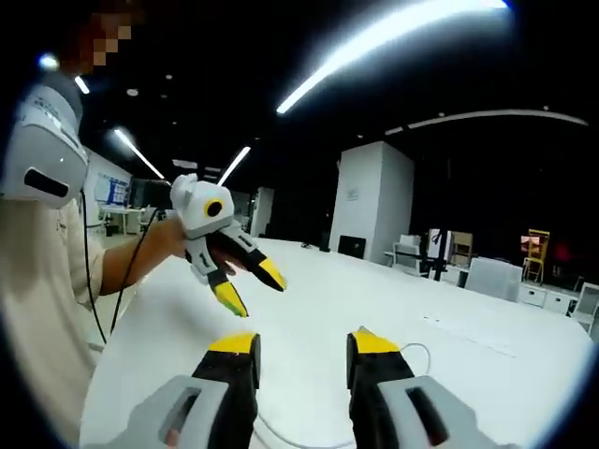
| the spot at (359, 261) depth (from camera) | 127.8 centimeters. |
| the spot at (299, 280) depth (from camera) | 62.8 centimeters. |
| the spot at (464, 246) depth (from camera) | 225.2 centimeters. |
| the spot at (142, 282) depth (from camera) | 32.8 centimeters. |
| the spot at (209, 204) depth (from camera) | 23.7 centimeters. |
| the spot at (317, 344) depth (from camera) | 27.1 centimeters. |
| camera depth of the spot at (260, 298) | 42.1 centimeters. |
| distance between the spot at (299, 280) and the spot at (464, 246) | 294.5 centimeters. |
